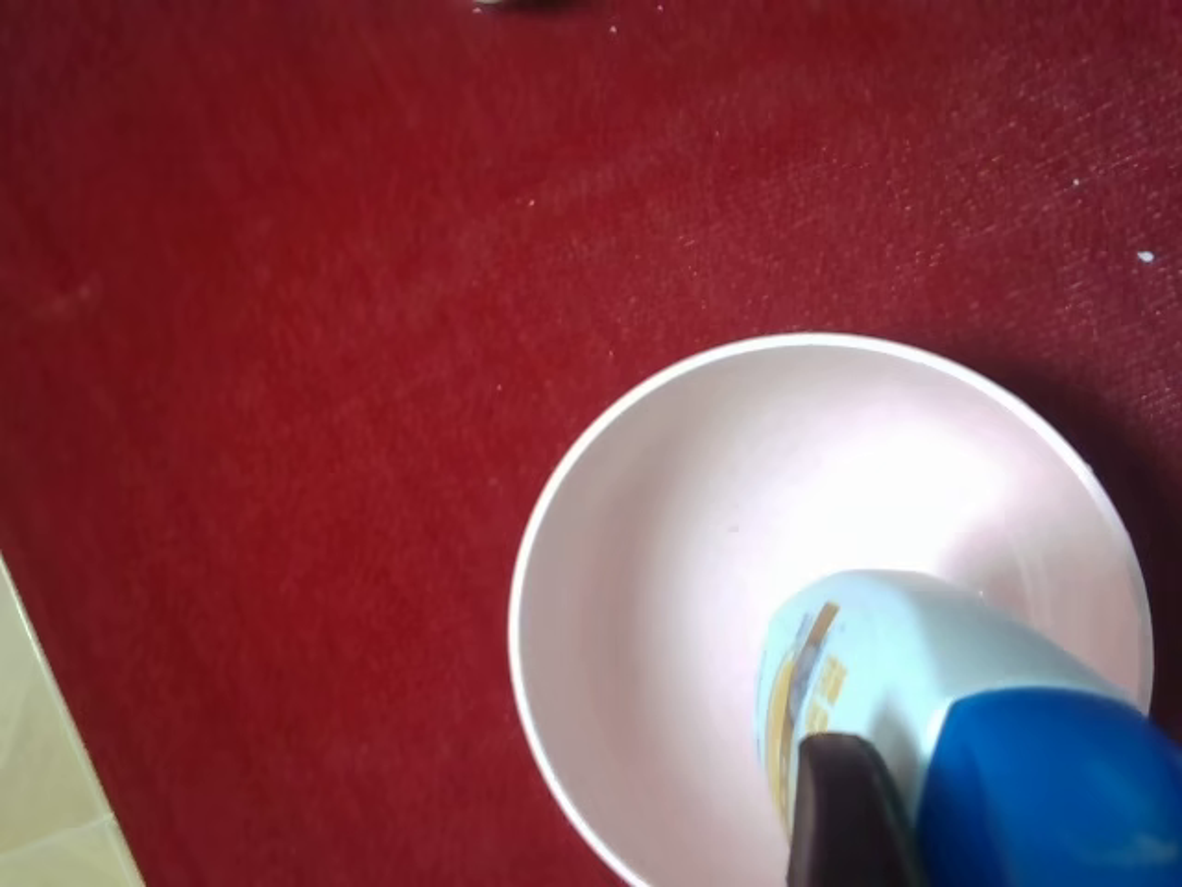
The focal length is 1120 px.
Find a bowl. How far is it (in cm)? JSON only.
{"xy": [778, 462], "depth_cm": 30.4}
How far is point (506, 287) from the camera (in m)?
0.33
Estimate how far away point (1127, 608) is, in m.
0.24
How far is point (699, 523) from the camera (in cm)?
31.0
